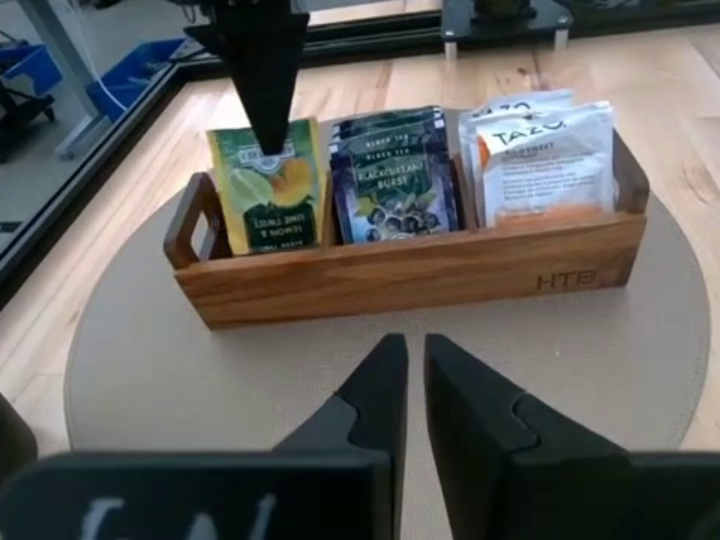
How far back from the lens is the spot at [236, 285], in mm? 263 mm
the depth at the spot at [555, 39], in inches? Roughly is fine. 18 in
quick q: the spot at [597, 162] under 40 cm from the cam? yes
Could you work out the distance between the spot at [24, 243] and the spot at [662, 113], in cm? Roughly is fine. 49 cm
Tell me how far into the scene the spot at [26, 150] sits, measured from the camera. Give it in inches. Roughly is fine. 97 in
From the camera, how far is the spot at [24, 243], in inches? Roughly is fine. 14 in
